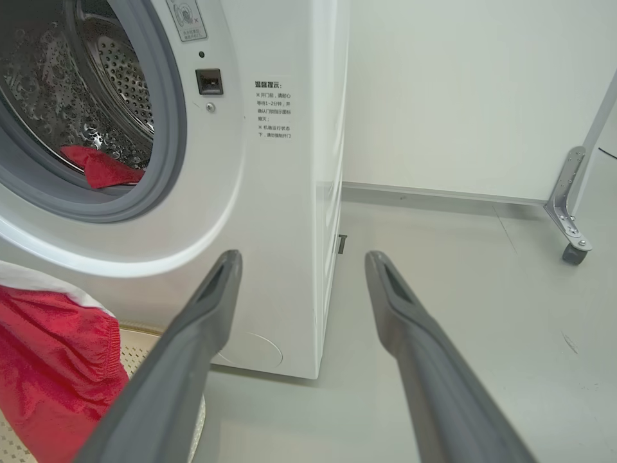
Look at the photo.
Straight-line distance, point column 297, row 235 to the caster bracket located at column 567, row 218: 82.3cm.
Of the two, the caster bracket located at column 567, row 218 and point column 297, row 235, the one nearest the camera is point column 297, row 235.
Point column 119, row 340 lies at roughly 29.5cm from the camera.
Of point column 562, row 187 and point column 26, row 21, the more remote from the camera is point column 562, row 187.
